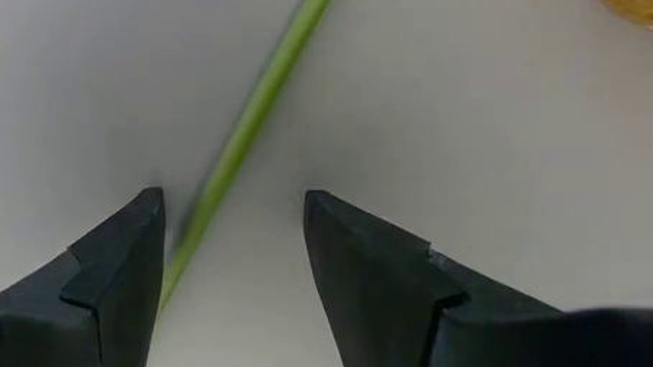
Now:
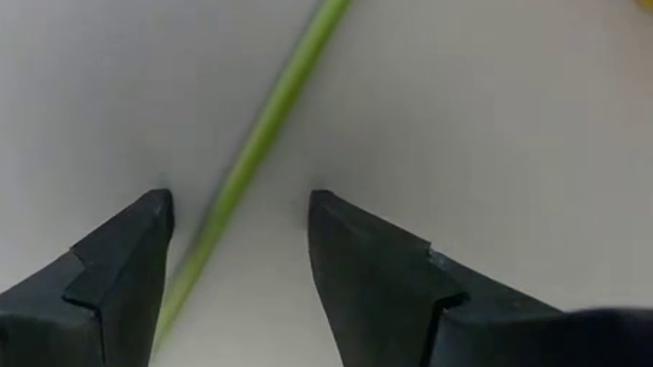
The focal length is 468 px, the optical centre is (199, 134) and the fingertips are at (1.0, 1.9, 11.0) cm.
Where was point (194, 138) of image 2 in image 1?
[180, 137]
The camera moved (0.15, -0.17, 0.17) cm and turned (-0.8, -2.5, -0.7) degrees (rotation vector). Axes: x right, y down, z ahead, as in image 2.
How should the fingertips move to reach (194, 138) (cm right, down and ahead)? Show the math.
Same point in image 1: (180, 137)
Lens distortion: small
Corrected for the turn = (180, 137) rotated by (0.8, 2.5, 0.7) degrees = (200, 130)
Parallax in y = 130 - 138 = -8 px, too small to triangulate
Estimated depth ≈ 10.2 cm
Right of the camera = (x - centre x) × depth / focal length = (194 - 199) × 10.2 / 468 = -0.1 cm
Down from the camera = (y - centre y) × depth / focal length = (138 - 134) × 10.2 / 468 = 0.1 cm
From the fingertips = (right, down, depth) - fingertips = (-0.1, 0.1, 10.2) - (1.0, 1.9, 11.0) = (-1.1, -1.8, -0.8) cm
If I closed now, would that point be between the fingertips? no
